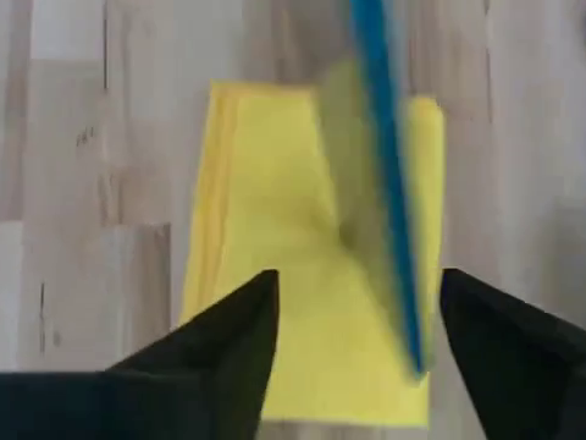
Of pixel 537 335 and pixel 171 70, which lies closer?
pixel 537 335

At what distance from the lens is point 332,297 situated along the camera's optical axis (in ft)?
0.789

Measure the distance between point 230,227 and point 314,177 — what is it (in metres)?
0.060

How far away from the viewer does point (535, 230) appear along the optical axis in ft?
0.845

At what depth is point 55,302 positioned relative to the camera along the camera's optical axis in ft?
0.825

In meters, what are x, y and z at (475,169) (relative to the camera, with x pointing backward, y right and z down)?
(-0.263, 0.125, -0.035)

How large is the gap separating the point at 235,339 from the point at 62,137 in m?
0.248

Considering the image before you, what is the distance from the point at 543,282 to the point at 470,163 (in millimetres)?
95

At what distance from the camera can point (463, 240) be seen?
25.7 centimetres

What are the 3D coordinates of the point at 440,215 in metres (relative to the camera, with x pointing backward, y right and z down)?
(-0.250, 0.095, -0.003)

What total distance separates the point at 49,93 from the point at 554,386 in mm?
304

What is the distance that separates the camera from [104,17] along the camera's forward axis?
273mm

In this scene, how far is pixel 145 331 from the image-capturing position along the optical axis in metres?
0.250

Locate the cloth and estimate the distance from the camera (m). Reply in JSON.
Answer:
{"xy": [275, 232], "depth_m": 0.244}

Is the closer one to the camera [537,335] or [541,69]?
[537,335]

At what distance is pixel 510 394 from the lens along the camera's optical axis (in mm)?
71

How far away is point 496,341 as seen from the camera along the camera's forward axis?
7.6 centimetres
